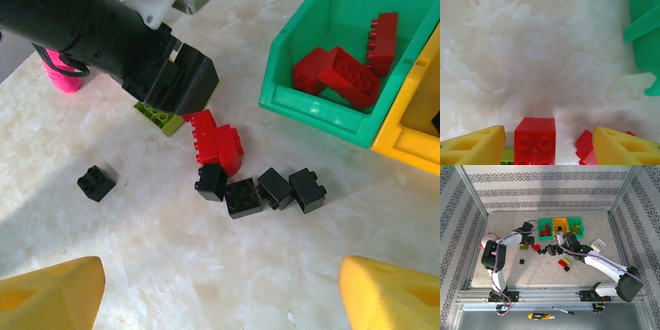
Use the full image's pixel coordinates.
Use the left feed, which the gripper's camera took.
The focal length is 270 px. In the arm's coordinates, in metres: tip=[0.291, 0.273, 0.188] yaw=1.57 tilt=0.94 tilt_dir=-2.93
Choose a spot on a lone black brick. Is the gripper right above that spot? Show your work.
Lone black brick: at (96, 182)
Where the gripper would land: (272, 290)
Offset right in the picture ≈ -0.196 m
Offset up in the picture ≈ 0.119 m
Picture right, in the arm's axes = (cos(yaw), sin(yaw)) = (cos(1.57), sin(1.57)) = (0.001, 1.000)
Picture up, in the arm's axes = (-sin(yaw), cos(yaw)) = (-1.000, 0.001)
Move = offset right * picture right + offset up * picture up = -0.196 * (0.001, 1.000) + 0.119 * (-1.000, 0.001) = (-0.119, -0.196) m
Target = tip + move = (0.291, 0.273) + (-0.119, -0.196) = (0.172, 0.077) m
Distance to move = sqrt((-0.119)^2 + (-0.196)^2) = 0.229 m
Lined up (within 0.02 m)? 0.229 >= 0.02, so no
